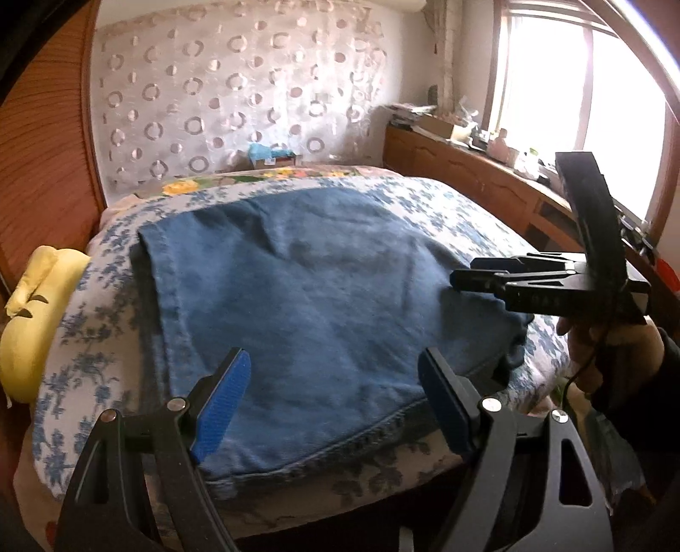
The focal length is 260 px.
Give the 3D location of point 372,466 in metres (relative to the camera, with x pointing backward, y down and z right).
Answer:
(-0.122, 0.103, 0.022)

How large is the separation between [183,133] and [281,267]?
76.66 inches

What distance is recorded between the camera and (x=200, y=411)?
2.57 inches

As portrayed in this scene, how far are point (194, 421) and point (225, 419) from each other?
20mm

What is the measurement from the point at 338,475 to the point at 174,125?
211.0cm

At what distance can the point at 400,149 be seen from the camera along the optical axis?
6.269ft

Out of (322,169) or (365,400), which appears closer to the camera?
(365,400)

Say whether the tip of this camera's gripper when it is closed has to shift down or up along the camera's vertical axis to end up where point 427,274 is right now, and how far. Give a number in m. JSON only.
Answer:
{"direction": "up", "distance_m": 0.044}

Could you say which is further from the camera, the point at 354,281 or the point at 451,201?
the point at 451,201

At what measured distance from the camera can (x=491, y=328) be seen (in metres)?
0.177

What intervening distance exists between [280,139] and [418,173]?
1096 millimetres

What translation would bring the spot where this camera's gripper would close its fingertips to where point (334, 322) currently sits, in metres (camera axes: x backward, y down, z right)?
(-0.044, -0.010, 0.000)

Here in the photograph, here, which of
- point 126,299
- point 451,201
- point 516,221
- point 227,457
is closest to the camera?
point 227,457

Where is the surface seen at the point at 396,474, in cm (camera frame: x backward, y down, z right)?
(-12.2, 11.1, 3.7)

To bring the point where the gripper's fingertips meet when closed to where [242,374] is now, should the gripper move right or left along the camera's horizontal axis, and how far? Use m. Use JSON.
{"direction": "left", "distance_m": 0.037}

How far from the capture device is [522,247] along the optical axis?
0.357m

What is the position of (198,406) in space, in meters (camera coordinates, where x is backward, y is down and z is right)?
(-0.067, 0.037, -0.042)

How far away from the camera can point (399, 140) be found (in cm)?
188.3

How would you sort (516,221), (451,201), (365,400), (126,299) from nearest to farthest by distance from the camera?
(365,400)
(126,299)
(451,201)
(516,221)

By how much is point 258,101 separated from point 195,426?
208.7cm

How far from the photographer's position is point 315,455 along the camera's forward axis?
0.349ft

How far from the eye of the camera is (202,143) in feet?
5.106

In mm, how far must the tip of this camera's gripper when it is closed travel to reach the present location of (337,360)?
23

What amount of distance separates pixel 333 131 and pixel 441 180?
938 millimetres

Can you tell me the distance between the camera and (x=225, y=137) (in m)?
1.600

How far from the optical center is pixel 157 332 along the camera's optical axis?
0.483 ft

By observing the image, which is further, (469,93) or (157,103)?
(469,93)
